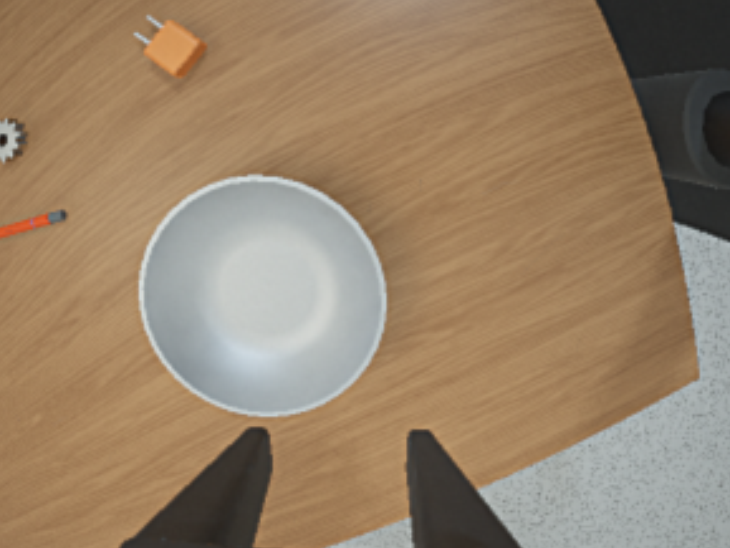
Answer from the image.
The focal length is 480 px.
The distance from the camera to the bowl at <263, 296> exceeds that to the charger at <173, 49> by 0.056 m.
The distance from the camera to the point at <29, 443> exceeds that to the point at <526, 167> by 0.047 m.
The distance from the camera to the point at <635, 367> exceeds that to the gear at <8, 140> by 0.069 m.
